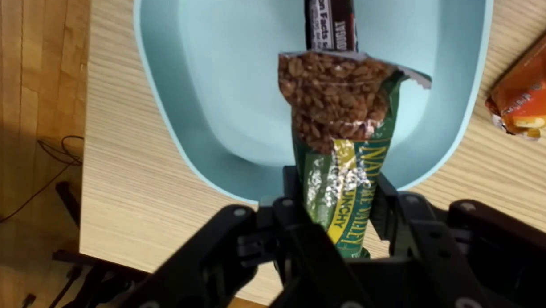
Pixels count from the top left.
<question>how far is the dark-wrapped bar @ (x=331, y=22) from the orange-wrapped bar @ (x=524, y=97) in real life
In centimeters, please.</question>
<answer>12.6 centimeters</answer>
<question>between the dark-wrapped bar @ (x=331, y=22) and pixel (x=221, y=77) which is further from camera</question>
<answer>pixel (x=221, y=77)</answer>
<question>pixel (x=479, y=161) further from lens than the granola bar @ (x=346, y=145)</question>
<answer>yes</answer>
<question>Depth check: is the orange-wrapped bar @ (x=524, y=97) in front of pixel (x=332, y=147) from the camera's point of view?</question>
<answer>no</answer>
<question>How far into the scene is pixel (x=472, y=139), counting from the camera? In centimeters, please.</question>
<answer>23.6 centimeters</answer>
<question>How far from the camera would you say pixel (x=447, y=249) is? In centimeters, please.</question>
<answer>9.4 centimeters</answer>
